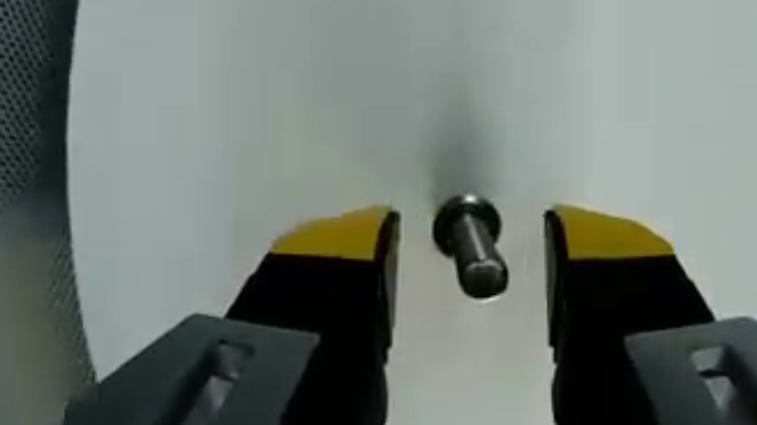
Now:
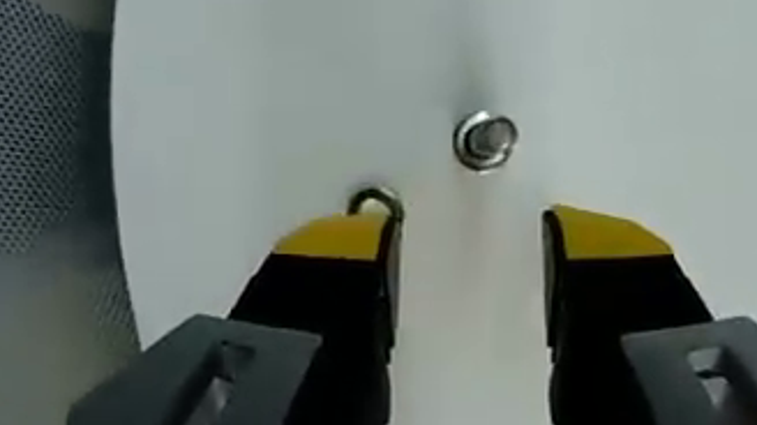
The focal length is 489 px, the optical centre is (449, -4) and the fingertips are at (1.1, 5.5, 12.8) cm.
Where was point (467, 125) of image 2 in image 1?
[462, 169]
